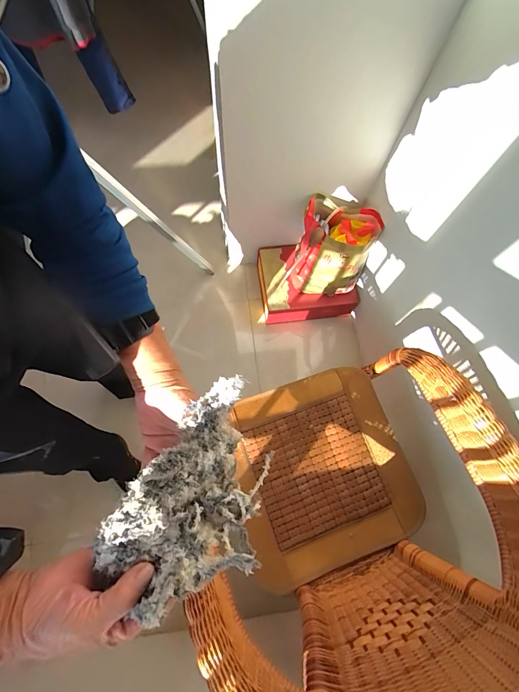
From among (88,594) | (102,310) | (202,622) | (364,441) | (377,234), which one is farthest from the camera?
(377,234)

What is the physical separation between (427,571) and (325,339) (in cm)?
105.1

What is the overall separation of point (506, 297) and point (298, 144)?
2.921ft

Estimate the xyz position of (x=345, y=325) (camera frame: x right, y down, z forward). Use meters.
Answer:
(0.369, -0.089, 1.405)

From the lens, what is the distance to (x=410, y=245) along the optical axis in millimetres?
903

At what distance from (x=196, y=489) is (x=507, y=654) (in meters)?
0.546

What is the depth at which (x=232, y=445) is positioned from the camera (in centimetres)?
37.2

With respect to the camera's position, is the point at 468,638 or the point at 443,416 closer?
the point at 468,638

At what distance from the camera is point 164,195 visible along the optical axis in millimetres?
1558

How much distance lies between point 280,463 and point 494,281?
0.603m

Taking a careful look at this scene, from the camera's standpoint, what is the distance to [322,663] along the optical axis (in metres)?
0.530

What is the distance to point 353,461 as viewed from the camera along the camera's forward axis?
82.1cm

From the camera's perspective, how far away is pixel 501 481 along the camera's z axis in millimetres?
568

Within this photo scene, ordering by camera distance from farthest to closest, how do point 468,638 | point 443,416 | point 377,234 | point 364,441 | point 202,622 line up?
point 377,234, point 364,441, point 443,416, point 468,638, point 202,622

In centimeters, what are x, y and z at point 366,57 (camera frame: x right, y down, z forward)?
(25.3, -67.8, 76.9)

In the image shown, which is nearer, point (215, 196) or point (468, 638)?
point (468, 638)

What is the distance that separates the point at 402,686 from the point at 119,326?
661 millimetres

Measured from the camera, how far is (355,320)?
1.354 m

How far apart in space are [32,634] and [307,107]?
1.263 metres

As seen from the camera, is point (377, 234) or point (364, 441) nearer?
point (364, 441)

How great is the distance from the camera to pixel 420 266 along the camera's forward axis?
0.885m

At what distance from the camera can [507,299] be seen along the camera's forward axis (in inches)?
23.23

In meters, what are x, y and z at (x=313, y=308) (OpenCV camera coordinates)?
(0.209, -0.146, 1.262)
